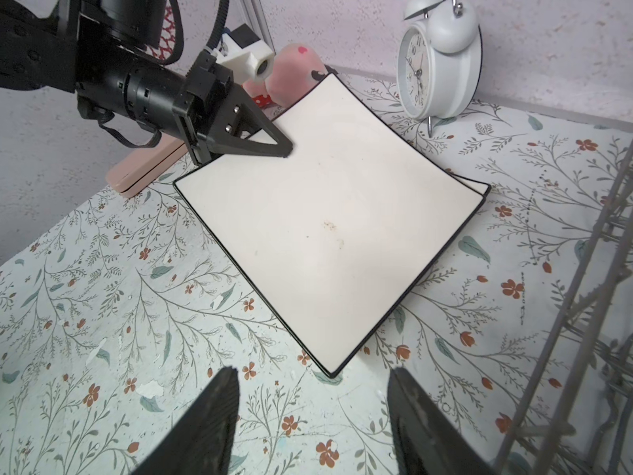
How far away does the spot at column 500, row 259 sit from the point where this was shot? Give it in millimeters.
about 252 mm
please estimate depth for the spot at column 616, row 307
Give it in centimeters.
about 21.2 cm
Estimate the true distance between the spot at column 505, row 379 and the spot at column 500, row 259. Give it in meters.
about 0.098 m
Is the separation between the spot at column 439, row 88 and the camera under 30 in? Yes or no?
yes
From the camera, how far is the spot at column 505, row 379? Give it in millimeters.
about 205 mm
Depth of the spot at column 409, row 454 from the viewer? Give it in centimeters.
about 7.9 cm
